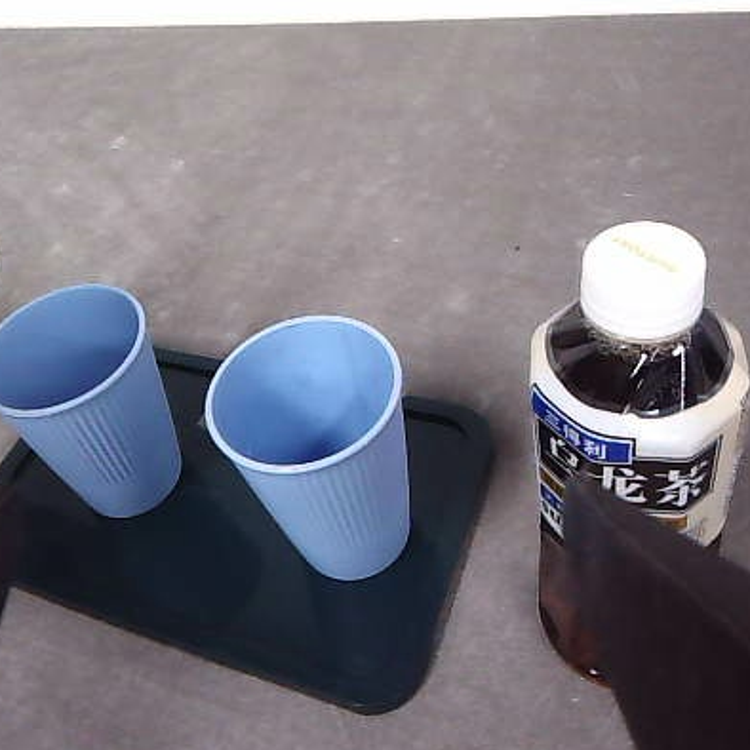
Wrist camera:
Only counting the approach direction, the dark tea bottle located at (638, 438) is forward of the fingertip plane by 10.2 cm.
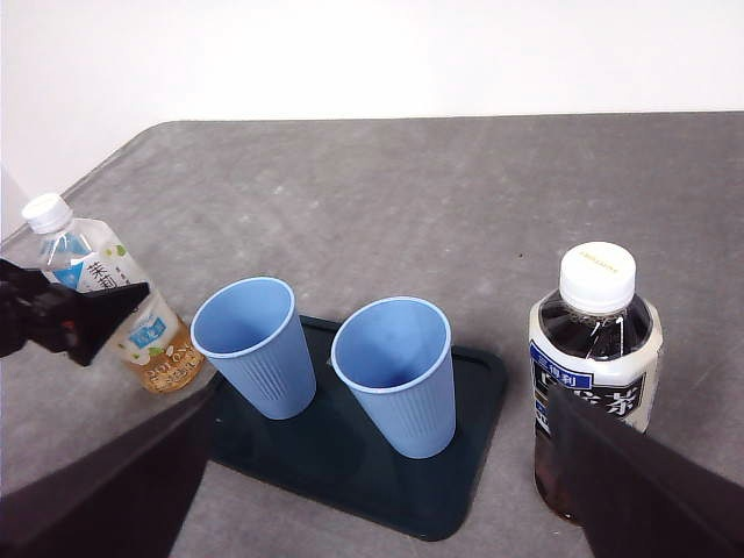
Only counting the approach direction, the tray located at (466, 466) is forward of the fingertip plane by 20.5 cm.
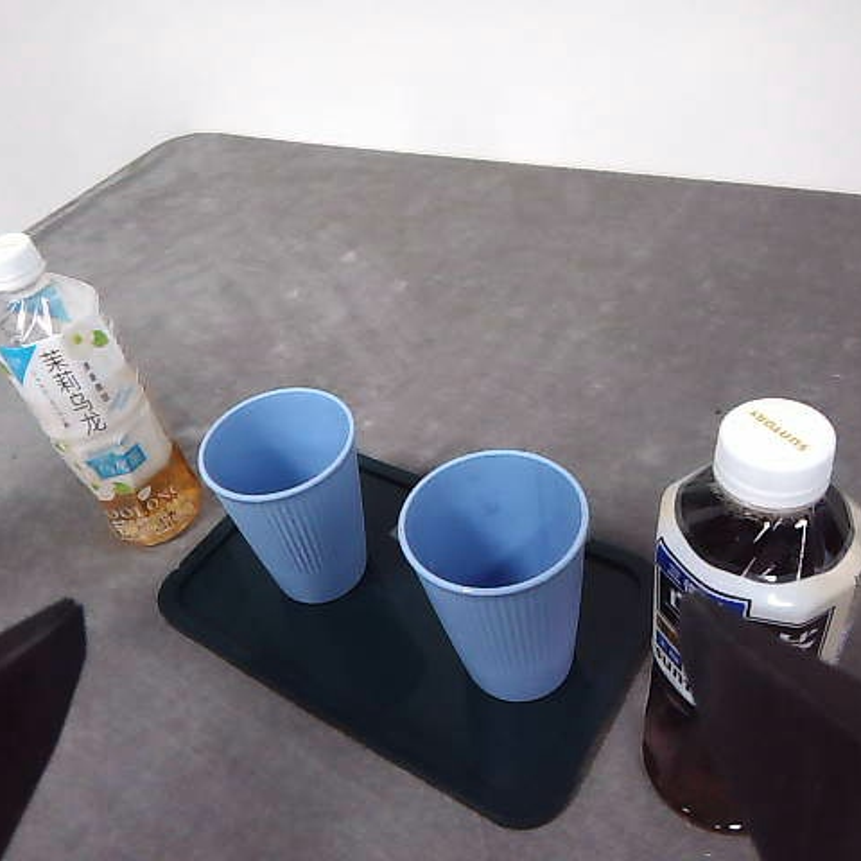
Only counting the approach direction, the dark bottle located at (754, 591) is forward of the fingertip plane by 10.0 cm.
